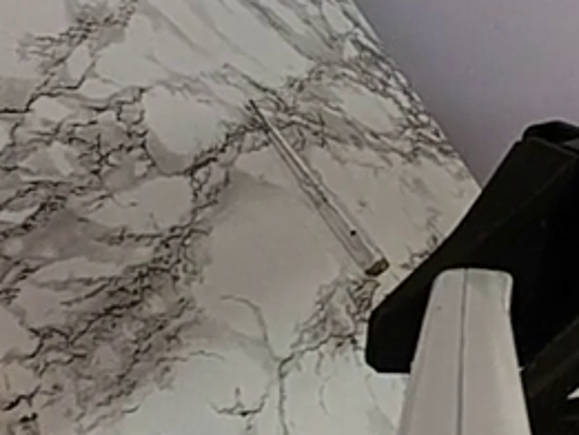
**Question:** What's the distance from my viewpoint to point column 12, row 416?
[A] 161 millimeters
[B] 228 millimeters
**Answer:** [B]

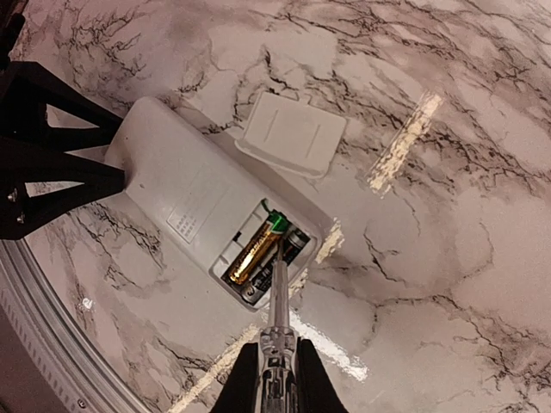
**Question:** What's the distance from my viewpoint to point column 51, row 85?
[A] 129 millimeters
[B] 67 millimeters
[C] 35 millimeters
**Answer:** [A]

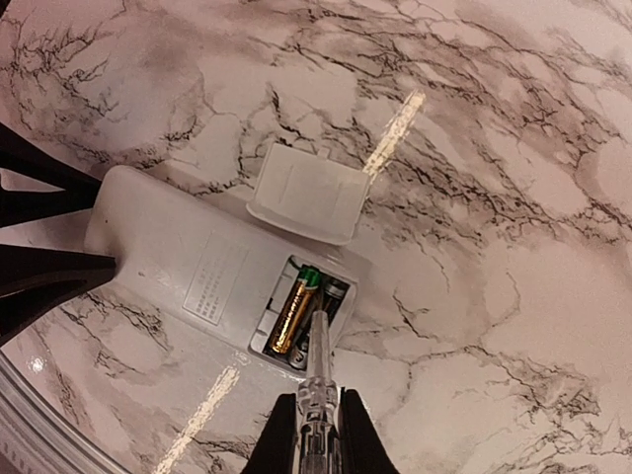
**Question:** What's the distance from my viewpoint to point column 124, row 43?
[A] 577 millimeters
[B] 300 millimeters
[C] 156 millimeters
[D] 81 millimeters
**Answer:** [C]

